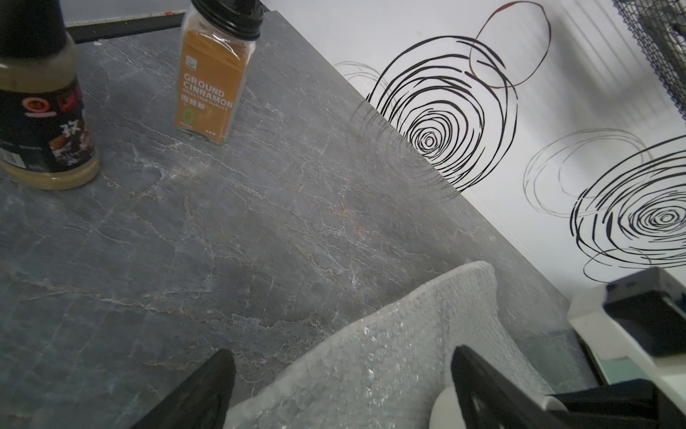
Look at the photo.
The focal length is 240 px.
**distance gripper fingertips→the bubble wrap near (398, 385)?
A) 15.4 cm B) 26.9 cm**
A

